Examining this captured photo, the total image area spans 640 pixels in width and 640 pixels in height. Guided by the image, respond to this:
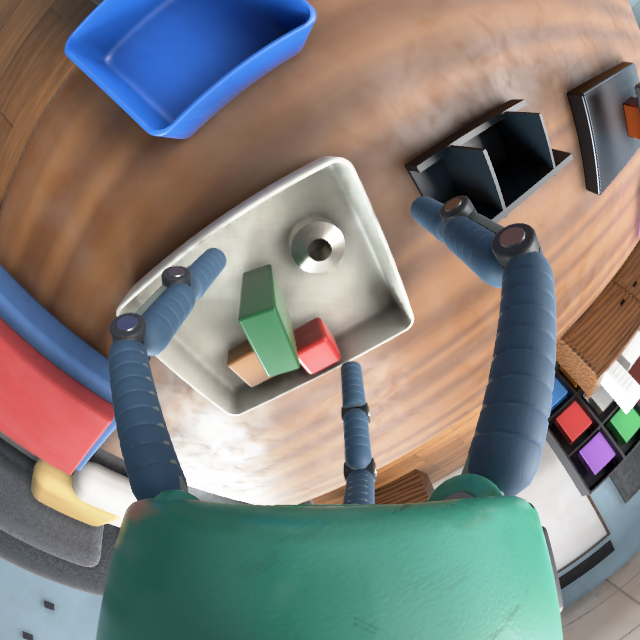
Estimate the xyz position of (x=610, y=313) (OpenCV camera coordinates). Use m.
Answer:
(2.608, -0.058, 1.449)

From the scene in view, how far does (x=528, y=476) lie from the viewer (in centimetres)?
3.3

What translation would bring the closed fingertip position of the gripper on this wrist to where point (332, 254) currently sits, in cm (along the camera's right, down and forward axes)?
(0.3, -2.2, 0.8)

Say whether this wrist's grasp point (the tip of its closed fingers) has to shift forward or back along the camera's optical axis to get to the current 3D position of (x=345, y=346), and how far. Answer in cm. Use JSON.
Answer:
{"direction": "forward", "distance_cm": 6.0}

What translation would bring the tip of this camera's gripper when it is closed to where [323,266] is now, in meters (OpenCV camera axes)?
(-0.003, -0.015, 0.014)

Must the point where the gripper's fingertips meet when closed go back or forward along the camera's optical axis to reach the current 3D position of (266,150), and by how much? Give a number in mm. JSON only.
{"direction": "back", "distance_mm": 20}

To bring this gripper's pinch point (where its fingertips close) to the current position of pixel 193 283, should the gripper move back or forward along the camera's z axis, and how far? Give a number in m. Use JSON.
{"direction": "back", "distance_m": 0.043}

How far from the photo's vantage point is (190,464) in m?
0.329

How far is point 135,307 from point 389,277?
7.67 inches

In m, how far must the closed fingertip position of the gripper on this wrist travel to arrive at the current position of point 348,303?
0.059

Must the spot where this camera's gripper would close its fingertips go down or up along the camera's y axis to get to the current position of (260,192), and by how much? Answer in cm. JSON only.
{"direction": "up", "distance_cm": 5.5}

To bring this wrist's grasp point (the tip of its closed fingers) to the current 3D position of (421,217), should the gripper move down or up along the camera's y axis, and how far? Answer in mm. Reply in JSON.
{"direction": "up", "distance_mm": 28}

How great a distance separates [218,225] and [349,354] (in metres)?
0.138

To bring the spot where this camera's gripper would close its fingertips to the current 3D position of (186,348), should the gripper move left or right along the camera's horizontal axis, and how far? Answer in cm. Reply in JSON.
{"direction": "left", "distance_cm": 11.9}

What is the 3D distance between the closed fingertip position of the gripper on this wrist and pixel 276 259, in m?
0.047

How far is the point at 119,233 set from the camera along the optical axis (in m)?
0.150

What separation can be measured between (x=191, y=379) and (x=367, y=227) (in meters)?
0.177

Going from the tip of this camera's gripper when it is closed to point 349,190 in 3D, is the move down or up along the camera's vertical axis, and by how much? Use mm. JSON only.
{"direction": "up", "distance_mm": 63}

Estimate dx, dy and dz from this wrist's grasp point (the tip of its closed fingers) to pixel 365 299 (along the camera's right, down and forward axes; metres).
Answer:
(0.032, 0.004, 0.056)

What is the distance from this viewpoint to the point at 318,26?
10.0 centimetres
